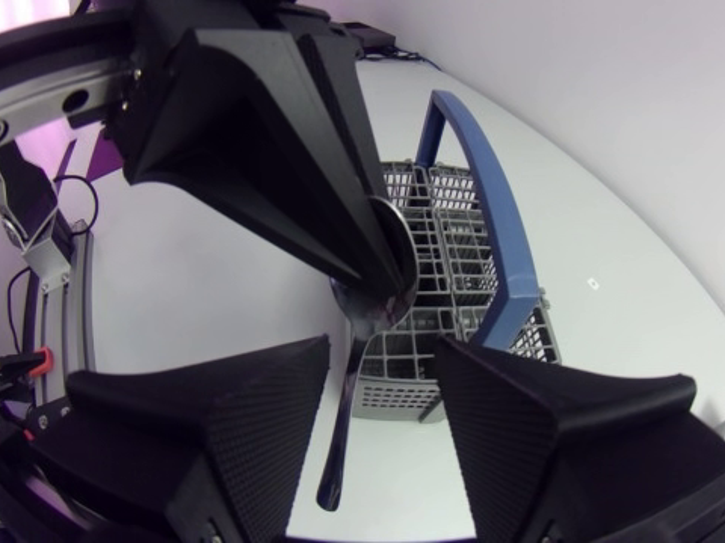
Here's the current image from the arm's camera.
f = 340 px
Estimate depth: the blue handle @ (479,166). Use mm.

about 169 mm

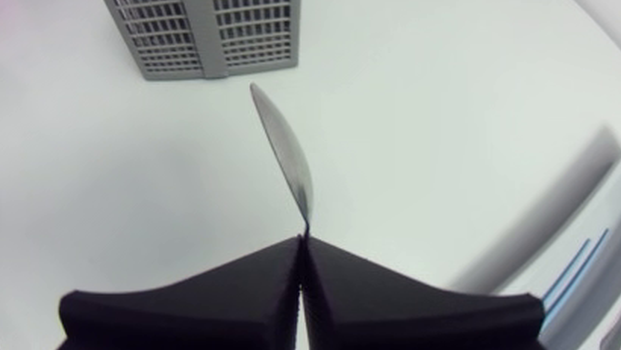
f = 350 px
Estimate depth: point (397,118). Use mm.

about 281 mm

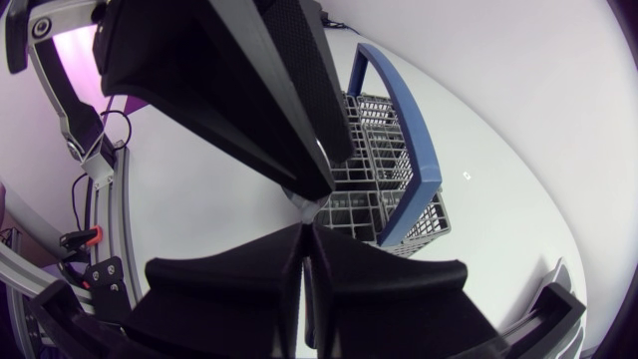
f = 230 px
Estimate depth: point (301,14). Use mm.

about 77 mm

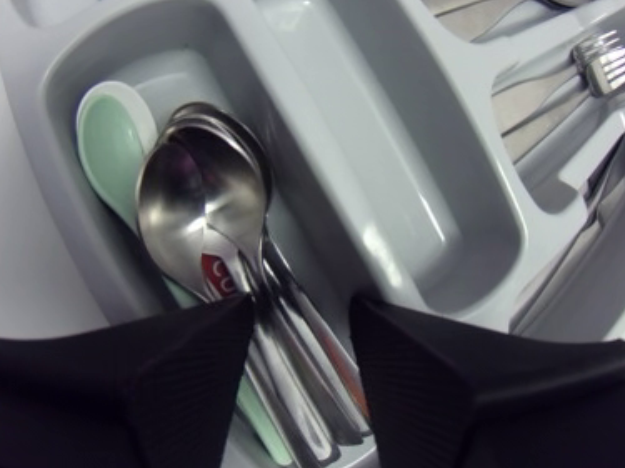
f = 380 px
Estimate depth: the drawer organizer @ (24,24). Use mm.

about 78 mm

